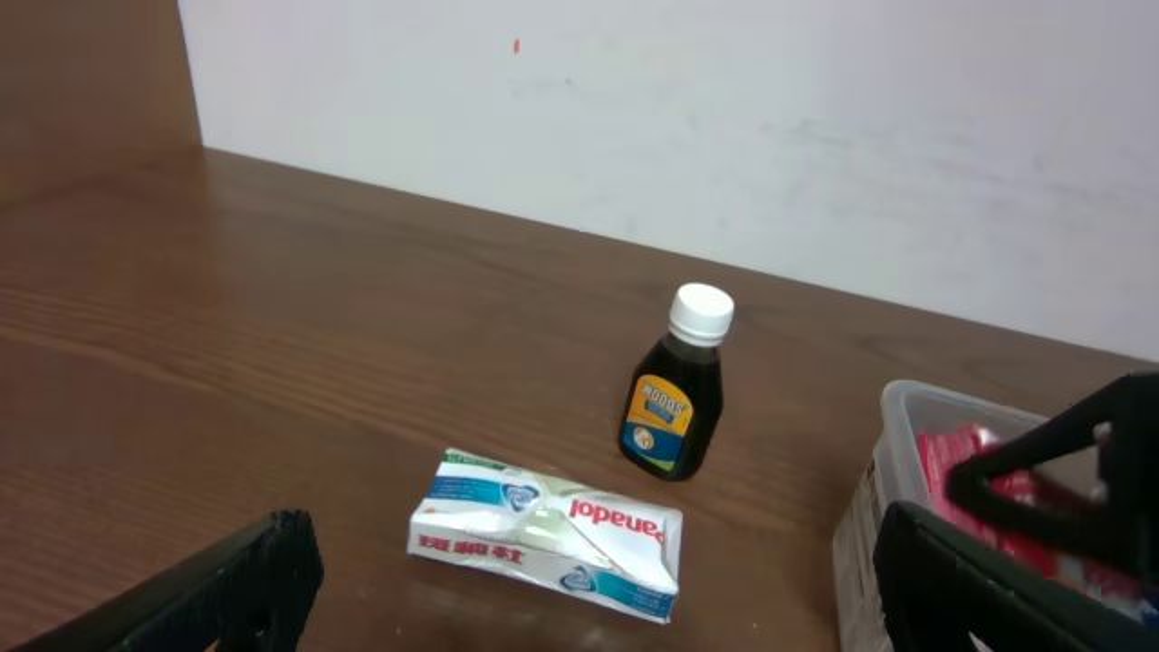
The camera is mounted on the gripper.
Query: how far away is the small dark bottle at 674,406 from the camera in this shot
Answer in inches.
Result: approx. 12.4 in
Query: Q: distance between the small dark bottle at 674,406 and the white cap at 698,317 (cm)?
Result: approx. 5.4 cm
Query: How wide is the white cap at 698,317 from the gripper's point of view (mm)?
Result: approx. 30 mm
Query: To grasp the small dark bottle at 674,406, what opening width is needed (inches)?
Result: approx. 1.8 in
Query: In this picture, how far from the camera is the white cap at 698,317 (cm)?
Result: approx. 29.0 cm
